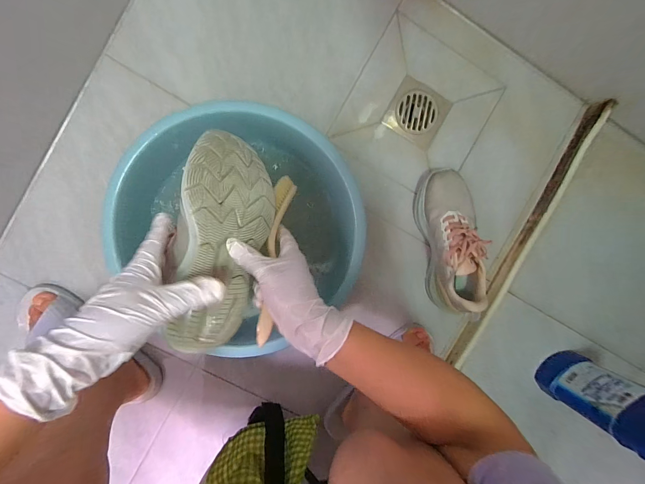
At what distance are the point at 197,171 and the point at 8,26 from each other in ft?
1.07

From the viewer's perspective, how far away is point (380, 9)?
526mm

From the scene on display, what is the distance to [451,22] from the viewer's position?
534 mm

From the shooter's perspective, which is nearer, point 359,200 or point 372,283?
point 359,200

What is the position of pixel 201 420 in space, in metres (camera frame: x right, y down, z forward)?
(-0.222, 0.329, 0.552)

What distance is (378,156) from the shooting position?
1.800 feet

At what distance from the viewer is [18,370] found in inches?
8.18

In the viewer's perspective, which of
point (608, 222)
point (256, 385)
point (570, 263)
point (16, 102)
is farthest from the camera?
point (570, 263)

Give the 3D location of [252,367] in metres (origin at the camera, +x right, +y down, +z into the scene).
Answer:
(-0.132, 0.235, 0.564)

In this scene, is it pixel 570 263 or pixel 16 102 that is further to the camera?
pixel 570 263

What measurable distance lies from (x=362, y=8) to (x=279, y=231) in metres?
0.43

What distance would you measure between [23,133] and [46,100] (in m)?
0.06

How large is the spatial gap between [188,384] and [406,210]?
509mm

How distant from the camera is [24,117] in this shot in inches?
17.02

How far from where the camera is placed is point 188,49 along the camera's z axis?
0.51 metres

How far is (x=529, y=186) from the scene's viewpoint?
1.911 feet

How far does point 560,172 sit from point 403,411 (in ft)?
1.79

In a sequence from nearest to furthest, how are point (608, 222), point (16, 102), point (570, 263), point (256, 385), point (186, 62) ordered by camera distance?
point (16, 102)
point (186, 62)
point (256, 385)
point (608, 222)
point (570, 263)

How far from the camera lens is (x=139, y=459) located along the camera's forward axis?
0.54 meters

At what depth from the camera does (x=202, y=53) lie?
0.51 metres

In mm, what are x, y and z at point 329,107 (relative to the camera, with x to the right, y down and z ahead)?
(13, -239, 535)

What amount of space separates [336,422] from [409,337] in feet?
0.65

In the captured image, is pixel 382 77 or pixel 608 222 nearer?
pixel 382 77
